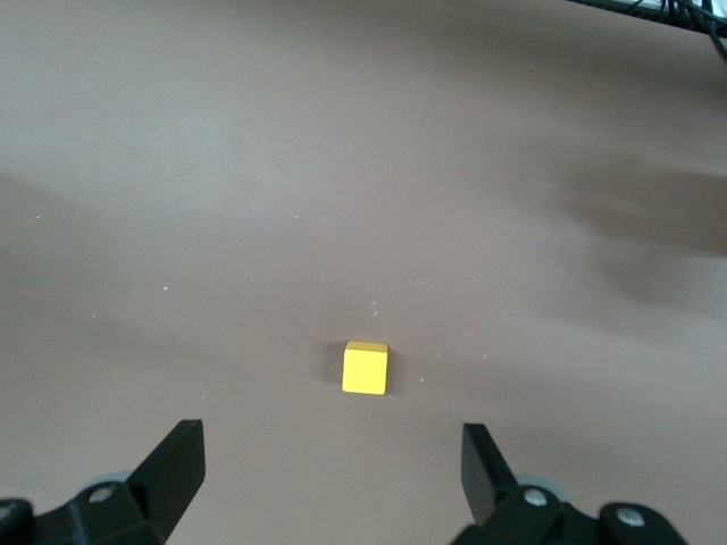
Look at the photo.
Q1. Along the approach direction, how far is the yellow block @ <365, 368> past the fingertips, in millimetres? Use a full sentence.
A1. Projected onto the approach axis, the distance from the fingertips to the yellow block @ <365, 368> comes to 337 mm.

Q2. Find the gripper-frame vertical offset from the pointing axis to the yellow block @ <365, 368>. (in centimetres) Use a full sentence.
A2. In the gripper's frame, the vertical correction needed to align with the yellow block @ <365, 368> is 8.9 cm down.

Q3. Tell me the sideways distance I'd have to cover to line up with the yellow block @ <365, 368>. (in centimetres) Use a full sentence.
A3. To be in line with the yellow block @ <365, 368>, the fingertips should slide 1.3 cm right.

